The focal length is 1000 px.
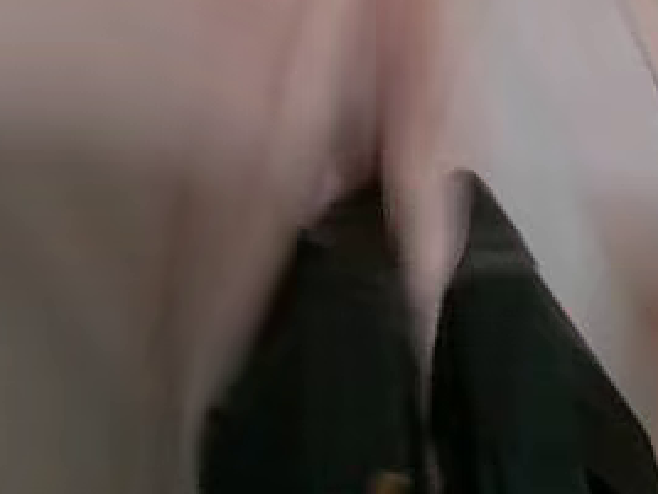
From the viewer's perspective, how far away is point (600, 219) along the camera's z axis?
4.30 inches

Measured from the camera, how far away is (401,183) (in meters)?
0.082

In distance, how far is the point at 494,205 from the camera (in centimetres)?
8.1

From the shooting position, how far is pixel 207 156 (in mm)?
86

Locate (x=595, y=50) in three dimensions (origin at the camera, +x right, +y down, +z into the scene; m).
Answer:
(0.028, -0.021, 0.104)

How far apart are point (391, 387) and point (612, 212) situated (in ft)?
0.165

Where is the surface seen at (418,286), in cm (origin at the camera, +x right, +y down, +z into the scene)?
(0.7, 0.3, 7.6)

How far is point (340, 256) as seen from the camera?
75 mm

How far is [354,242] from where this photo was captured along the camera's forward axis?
0.249 ft

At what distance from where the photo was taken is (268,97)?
0.087m

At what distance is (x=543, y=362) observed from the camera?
0.072 m

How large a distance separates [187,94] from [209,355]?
2.3 centimetres

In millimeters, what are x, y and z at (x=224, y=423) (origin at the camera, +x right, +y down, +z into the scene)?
(-7, 12, 72)

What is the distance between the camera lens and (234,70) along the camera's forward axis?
0.087 metres
